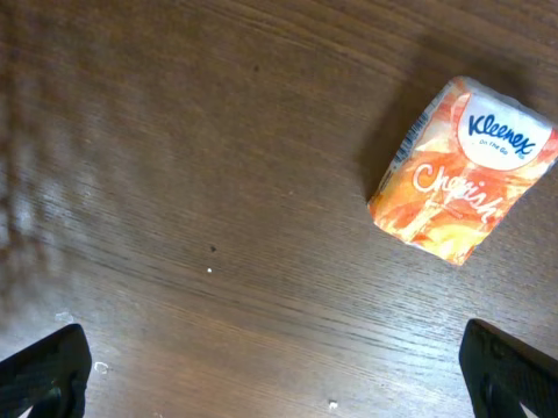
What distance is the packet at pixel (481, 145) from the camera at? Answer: 0.158 metres.
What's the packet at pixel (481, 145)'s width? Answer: 0.076 metres.
